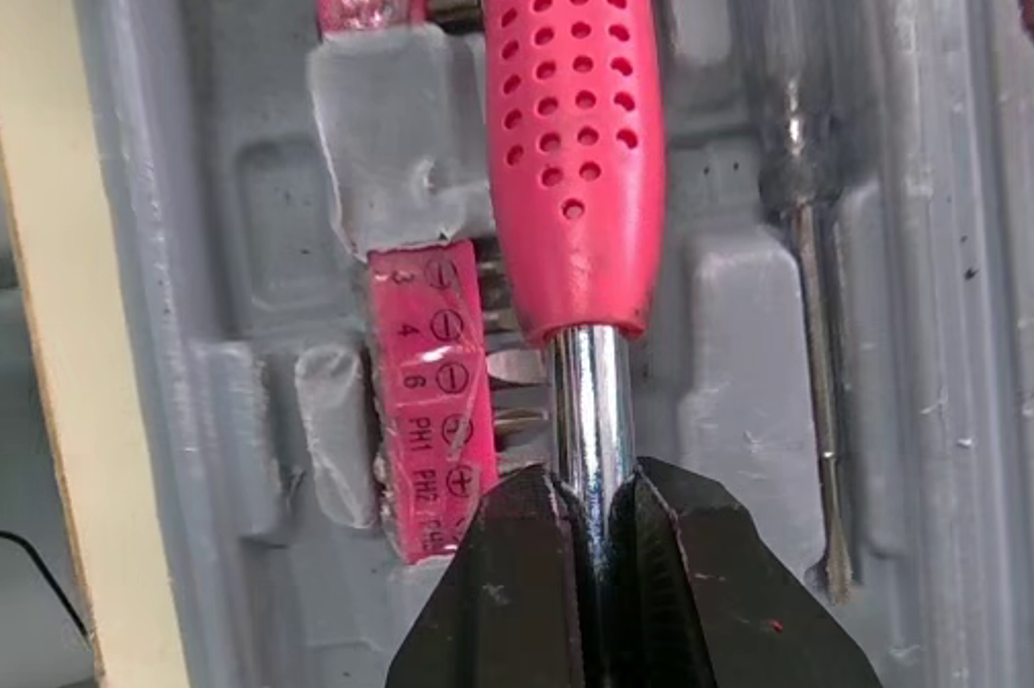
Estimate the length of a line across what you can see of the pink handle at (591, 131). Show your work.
Actual span ≈ 2.2 cm
Endpoints: (490, 137), (662, 128)
Span in the image = √((662 − 490)² + (137 − 128)²) = 172 px
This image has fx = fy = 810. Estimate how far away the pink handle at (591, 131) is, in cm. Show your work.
Depth = focal length × actual span / span in the image = 810 × 2.2 / 172 = 10.4 cm
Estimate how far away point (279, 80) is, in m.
0.128
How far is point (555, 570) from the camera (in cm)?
7.1
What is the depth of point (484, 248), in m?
0.122
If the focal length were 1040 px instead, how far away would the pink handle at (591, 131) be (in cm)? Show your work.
Depth = focal length × actual span / span in the image = 1040 × 2.2 / 172 = 13.3 cm
